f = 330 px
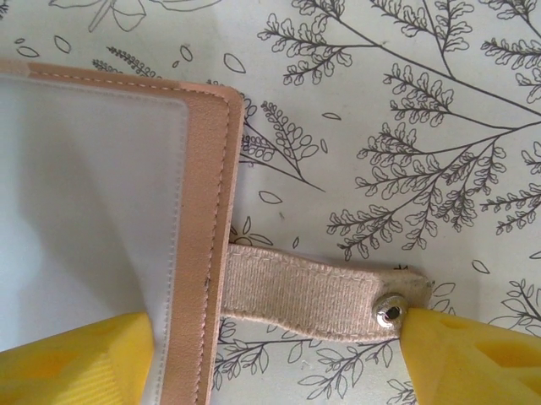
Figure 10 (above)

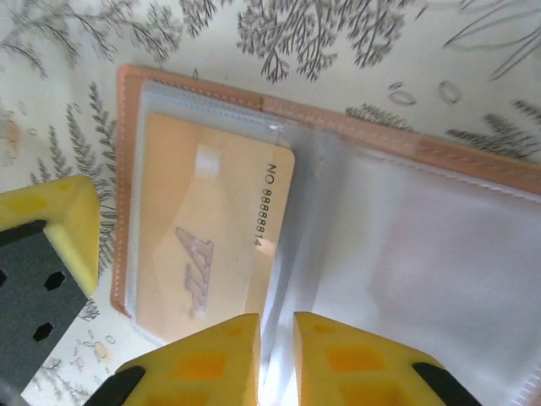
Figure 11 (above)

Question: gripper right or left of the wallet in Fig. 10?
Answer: Right

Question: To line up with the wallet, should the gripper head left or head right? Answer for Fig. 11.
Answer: Right

